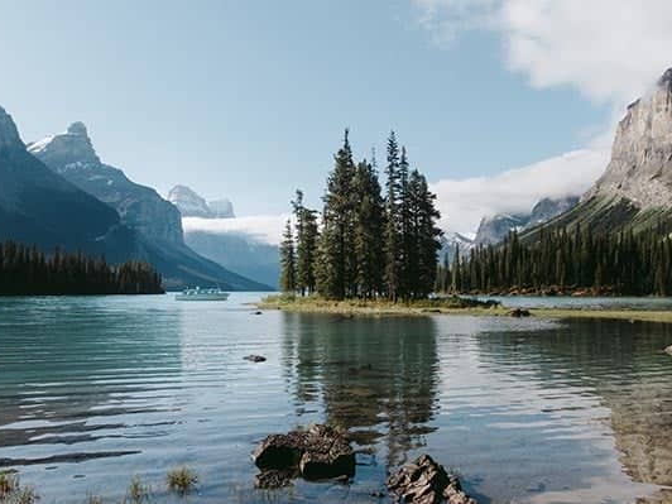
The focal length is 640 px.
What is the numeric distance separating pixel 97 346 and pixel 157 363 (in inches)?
453

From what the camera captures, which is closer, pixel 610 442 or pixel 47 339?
pixel 610 442

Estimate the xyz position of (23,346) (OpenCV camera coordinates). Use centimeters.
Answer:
(-2218, 675, 4727)

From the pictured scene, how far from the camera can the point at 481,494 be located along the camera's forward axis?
13.6 metres

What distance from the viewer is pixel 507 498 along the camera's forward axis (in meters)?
13.3

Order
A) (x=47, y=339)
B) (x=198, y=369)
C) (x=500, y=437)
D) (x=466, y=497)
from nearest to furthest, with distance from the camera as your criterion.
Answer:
(x=466, y=497) < (x=500, y=437) < (x=198, y=369) < (x=47, y=339)

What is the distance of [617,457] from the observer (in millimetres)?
16319

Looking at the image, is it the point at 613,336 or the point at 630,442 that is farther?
the point at 613,336

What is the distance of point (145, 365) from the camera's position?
1485 inches

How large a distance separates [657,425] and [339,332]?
128 ft

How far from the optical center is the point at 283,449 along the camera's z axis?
51.3ft

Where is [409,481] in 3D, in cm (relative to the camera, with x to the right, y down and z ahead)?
(156, 485, 1346)

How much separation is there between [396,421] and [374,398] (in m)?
4.21

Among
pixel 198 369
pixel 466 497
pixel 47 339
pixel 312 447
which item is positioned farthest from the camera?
pixel 47 339

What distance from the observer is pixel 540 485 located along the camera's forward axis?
14.1 meters

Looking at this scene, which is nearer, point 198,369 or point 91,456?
point 91,456

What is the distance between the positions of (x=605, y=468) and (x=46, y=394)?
21775 mm

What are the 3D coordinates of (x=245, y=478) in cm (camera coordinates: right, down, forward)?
(-204, 514, 1475)

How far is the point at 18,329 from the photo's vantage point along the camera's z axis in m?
64.2

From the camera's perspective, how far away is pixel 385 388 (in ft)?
91.3

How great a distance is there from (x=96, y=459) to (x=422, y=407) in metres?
11.5

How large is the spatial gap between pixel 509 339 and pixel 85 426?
37.6 m

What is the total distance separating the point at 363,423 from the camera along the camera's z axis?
2064cm
